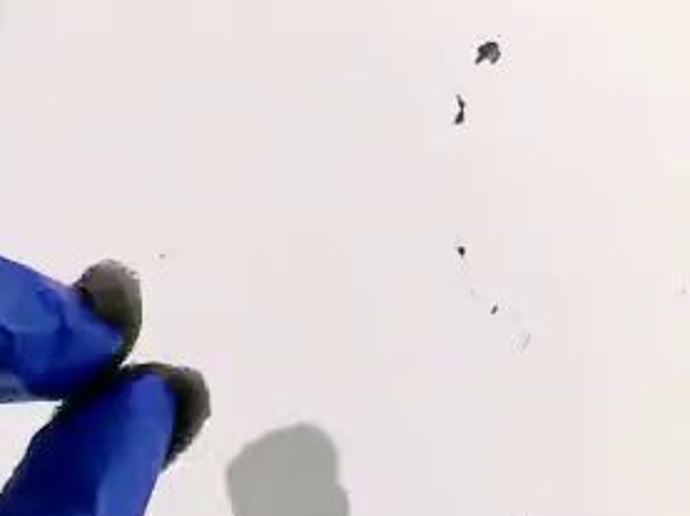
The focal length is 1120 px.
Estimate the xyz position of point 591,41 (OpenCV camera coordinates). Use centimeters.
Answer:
(3.0, -2.6, 14.1)

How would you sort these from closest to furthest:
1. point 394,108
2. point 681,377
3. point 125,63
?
point 681,377 → point 394,108 → point 125,63

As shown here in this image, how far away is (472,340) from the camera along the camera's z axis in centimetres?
13.7

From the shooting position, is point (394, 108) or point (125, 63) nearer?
point (394, 108)

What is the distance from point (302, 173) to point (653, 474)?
69 mm

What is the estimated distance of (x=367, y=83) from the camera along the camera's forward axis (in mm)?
162

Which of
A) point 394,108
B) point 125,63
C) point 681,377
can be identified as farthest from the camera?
point 125,63

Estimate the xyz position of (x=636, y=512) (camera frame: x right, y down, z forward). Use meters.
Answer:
(0.030, 0.026, 0.118)

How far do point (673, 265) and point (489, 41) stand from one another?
1.67 inches

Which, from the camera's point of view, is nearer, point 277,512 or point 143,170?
point 277,512

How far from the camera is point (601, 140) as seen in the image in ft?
0.443

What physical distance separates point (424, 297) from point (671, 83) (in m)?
0.038

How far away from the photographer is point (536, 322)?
0.132 meters

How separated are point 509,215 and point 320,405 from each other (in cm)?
3.5

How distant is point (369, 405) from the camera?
143 mm

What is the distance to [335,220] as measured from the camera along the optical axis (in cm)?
15.8

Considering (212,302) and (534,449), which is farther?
(212,302)

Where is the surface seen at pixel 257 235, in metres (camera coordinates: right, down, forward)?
(-0.013, -0.003, 0.166)

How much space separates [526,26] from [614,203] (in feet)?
0.096

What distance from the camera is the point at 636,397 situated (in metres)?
0.122

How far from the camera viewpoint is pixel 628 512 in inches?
4.68

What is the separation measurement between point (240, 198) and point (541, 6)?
0.053 meters

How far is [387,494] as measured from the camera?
0.138 meters
